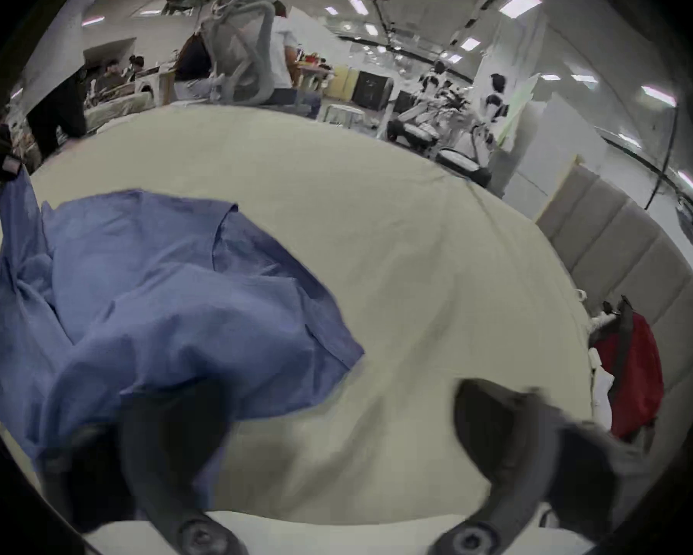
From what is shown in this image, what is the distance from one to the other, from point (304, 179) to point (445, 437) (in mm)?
357

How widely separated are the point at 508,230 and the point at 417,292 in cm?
42.6

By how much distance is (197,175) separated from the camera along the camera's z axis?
25.3 centimetres

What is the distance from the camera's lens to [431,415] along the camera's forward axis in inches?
5.31

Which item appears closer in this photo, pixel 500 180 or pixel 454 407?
pixel 454 407

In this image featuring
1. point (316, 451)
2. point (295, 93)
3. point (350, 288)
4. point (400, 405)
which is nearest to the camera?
point (316, 451)

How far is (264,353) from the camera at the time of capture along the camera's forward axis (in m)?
0.103

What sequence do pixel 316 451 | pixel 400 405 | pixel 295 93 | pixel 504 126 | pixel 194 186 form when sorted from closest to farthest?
pixel 316 451 < pixel 400 405 < pixel 194 186 < pixel 295 93 < pixel 504 126

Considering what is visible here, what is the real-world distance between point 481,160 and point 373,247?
273.4 cm

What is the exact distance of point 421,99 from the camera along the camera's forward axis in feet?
7.646

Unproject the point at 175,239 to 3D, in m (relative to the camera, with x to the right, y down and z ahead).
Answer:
(-0.165, -0.036, 0.167)

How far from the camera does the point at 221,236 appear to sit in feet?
0.600

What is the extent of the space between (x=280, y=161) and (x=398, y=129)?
3.151m

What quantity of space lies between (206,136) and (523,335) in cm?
70.2

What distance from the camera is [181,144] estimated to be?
32.3 centimetres

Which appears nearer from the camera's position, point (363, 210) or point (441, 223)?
point (363, 210)

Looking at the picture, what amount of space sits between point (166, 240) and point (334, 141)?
1.597ft

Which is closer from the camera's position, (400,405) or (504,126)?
(400,405)

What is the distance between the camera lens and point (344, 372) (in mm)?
139

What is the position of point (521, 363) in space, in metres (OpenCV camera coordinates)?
(0.202, 0.099, 0.188)

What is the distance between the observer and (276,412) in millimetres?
112

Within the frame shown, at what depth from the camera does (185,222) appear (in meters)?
0.183

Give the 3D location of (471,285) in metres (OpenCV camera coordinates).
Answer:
(0.158, 0.011, 0.250)
